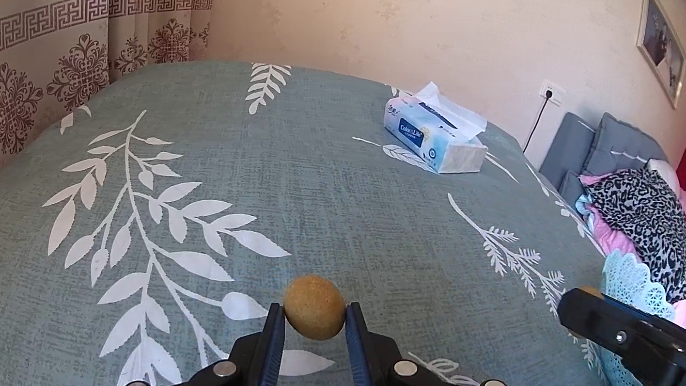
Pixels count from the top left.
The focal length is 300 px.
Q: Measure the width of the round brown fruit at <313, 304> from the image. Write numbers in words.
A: One inch.
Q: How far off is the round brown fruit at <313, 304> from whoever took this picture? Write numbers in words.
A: Five inches.
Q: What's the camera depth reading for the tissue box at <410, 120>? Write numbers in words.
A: Thirteen inches.
